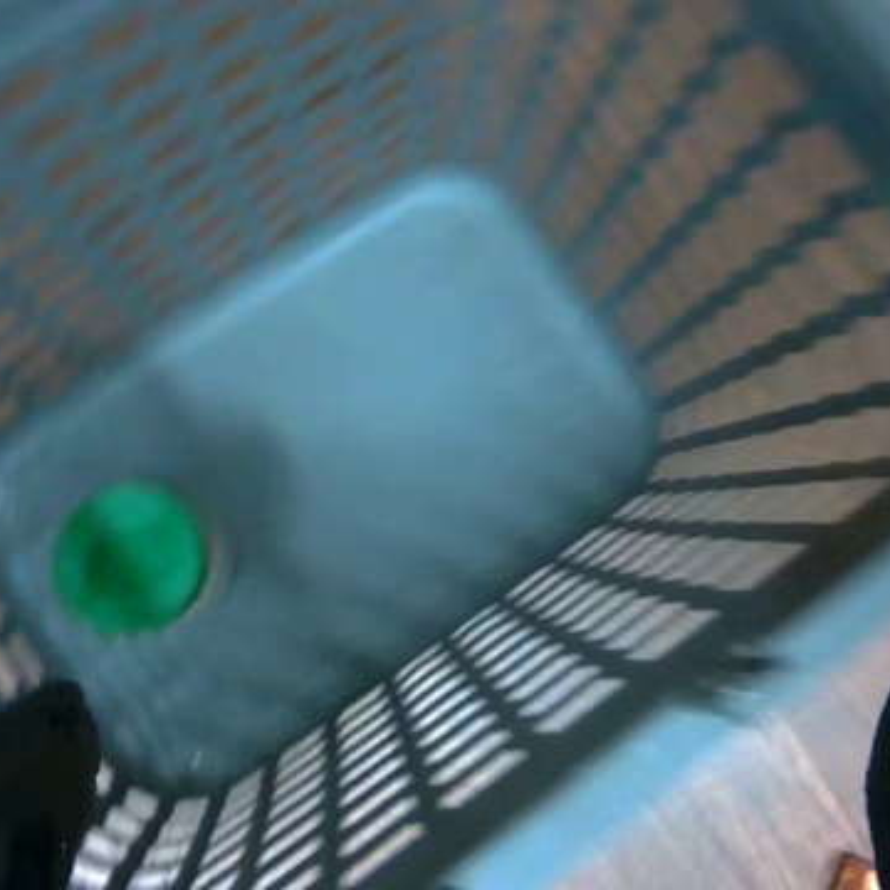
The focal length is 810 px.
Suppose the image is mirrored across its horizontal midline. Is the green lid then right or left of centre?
left
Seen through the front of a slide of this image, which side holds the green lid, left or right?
left
